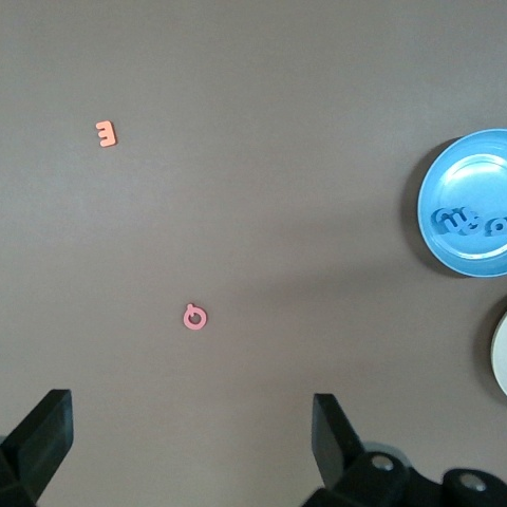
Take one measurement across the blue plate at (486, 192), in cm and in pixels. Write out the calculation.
Real size ≈ 19.6 cm
Edges: (485, 130), (485, 276)
Apparent size = 276 - 130 = 146 px
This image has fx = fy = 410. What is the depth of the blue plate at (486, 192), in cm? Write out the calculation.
Depth = focal length * real size / apparent size = 410 * 19.6 / 146 = 55.0 cm
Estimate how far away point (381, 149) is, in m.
0.558
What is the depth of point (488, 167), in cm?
55.6
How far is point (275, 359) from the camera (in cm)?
60.4
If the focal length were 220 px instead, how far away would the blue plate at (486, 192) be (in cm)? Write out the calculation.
Depth = focal length * real size / apparent size = 220 * 19.6 / 146 = 29.5 cm
